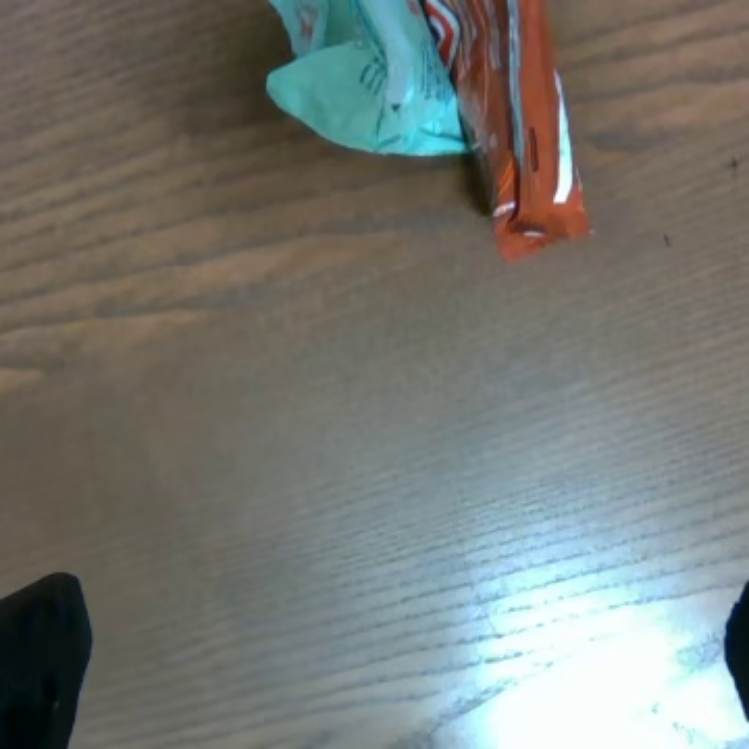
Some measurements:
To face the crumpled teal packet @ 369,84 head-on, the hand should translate 0.4 in to the left and 2.4 in up.
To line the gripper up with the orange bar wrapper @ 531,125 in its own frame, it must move 1.9 in up.
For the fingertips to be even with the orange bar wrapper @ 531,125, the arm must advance 6.8 in.
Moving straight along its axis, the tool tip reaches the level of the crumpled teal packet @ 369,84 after 6.8 in.
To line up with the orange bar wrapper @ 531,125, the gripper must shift right.
